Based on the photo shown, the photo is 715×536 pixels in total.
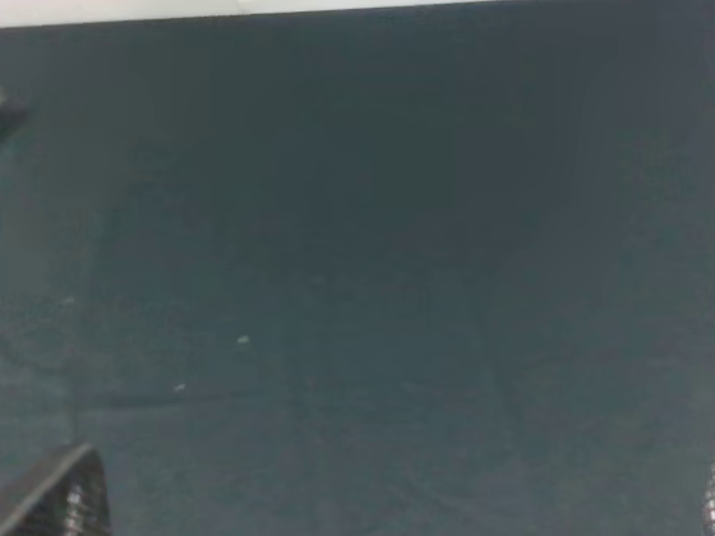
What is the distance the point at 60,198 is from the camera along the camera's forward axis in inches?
20.66

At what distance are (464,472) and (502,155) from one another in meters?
0.24

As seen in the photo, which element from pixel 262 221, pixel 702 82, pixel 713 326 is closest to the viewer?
pixel 713 326

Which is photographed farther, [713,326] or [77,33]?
[77,33]

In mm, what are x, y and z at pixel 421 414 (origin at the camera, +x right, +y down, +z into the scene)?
(33, 76, 401)

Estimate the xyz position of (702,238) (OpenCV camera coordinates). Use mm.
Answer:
(209, -18, 470)

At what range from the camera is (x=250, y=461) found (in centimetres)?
39.0

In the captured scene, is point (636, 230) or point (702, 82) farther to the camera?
point (702, 82)

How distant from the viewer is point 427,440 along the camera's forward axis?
15.42 inches

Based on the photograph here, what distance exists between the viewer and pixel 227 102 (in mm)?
584

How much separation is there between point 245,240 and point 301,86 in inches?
6.35

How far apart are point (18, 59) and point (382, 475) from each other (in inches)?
18.25

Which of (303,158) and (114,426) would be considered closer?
(114,426)

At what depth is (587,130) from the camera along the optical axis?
53.9cm

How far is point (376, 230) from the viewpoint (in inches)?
19.22

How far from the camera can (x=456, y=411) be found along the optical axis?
1.317ft

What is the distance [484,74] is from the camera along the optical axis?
0.59 m

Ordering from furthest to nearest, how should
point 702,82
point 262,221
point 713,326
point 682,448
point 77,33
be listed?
point 77,33 → point 702,82 → point 262,221 → point 713,326 → point 682,448

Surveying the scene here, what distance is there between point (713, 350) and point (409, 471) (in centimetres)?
17.9

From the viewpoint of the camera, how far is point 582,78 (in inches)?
22.78

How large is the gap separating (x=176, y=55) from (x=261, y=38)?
0.224ft

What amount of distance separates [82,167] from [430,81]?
0.26 m

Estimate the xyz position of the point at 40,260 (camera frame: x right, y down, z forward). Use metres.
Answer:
(-0.195, -0.004, 0.488)
